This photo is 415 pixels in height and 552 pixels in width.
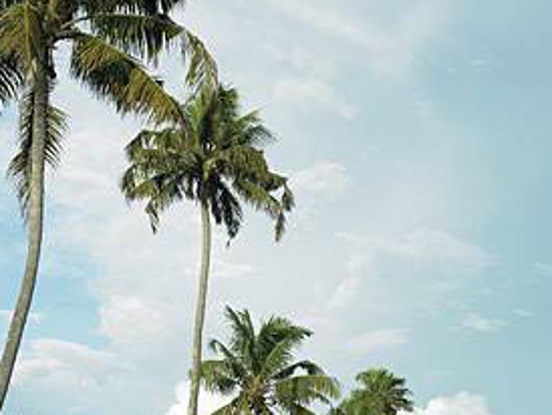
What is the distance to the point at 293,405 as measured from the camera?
41.3 metres

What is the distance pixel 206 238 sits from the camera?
33742mm

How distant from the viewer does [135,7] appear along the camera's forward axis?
21.8m

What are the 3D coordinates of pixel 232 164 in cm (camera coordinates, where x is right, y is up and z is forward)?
(-135, 134, 3369)

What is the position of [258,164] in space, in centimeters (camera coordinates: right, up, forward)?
(-53, 133, 3338)

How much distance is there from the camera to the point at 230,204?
34.7 meters

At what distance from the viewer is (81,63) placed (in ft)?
69.6

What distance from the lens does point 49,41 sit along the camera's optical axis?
20674 millimetres

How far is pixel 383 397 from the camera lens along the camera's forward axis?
6593 centimetres

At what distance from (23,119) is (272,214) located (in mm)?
14698

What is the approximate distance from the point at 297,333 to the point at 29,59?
79.5 ft

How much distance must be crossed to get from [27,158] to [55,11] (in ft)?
9.75

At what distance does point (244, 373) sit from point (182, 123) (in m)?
22.0

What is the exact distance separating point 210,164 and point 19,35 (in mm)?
14790

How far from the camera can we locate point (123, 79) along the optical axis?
71.0ft

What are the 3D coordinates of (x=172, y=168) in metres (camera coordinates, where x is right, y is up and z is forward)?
(-3.21, 1.20, 33.30)

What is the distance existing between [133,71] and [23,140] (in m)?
2.71

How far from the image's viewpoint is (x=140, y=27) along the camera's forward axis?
21.4 m
